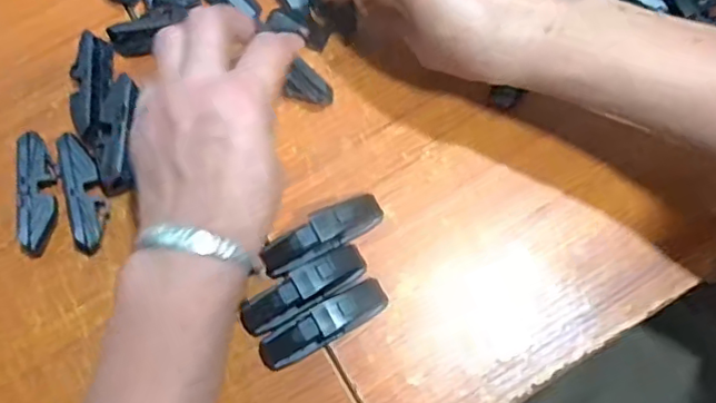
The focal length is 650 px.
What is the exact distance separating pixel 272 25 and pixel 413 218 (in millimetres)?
159

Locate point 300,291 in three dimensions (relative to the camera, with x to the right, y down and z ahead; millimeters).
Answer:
(-32, 49, 361)

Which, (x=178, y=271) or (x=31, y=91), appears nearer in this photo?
(x=178, y=271)

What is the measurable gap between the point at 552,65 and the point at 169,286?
0.212 metres

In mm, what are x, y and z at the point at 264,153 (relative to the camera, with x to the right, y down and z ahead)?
(-46, -24, 320)

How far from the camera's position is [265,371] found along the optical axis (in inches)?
14.62

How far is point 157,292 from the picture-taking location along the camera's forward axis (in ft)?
0.932

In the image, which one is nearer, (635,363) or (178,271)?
(178,271)

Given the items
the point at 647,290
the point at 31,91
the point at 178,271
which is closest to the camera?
the point at 178,271

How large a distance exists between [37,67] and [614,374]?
0.442m

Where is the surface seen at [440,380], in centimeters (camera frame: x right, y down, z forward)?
(4.7, 10.1, 37.0)

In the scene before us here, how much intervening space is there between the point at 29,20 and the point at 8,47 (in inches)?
0.90

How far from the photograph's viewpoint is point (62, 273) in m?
0.390

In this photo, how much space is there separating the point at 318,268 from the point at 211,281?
0.083m

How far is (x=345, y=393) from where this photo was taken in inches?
14.48

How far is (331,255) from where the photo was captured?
1.237ft

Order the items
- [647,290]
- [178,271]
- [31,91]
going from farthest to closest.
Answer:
[31,91] > [647,290] > [178,271]

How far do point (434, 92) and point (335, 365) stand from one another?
18.0cm

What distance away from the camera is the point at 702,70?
30.5 cm

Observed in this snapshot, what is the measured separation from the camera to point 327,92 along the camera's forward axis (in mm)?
403

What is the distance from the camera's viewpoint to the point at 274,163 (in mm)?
325

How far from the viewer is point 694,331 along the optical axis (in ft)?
1.537

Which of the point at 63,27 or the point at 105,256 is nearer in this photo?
the point at 105,256
